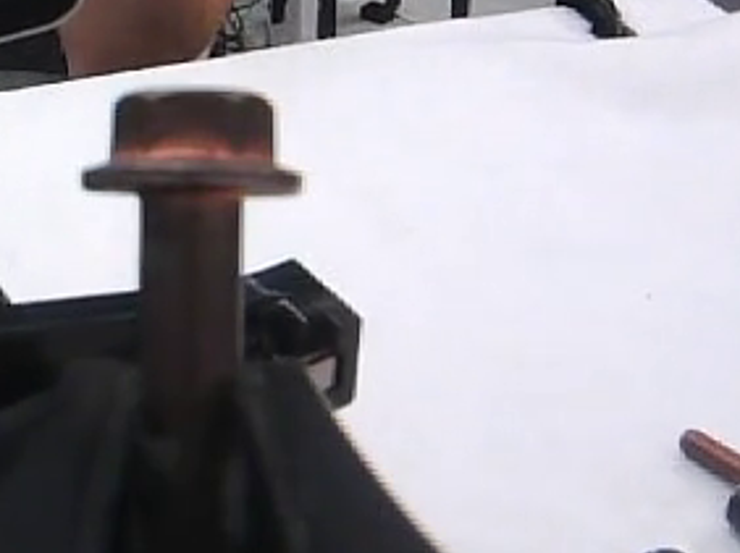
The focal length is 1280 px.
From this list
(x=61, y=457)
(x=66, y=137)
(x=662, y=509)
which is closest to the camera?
(x=61, y=457)

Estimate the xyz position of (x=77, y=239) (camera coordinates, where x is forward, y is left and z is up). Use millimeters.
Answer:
(567, 130, 15)

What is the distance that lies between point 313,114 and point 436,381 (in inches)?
8.56

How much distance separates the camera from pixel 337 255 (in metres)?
0.570

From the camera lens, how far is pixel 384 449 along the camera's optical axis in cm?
47.2

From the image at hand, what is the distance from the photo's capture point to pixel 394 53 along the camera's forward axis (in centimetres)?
74.0

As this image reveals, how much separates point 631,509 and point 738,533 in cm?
3.3

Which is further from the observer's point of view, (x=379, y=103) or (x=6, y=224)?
(x=379, y=103)

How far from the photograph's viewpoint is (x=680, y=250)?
0.586 meters

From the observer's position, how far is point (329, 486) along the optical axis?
0.314ft

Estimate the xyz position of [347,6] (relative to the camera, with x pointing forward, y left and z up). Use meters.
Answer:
(2.569, 0.040, 0.543)

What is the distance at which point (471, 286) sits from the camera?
0.555m

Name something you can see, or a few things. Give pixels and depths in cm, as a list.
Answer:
- held bolt (190, 292): 10.5 cm

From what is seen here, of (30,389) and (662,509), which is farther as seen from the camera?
(662,509)

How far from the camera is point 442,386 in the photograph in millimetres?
502

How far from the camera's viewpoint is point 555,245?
0.583m

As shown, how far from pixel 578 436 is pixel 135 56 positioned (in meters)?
0.390

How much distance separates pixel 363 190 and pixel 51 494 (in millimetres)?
528
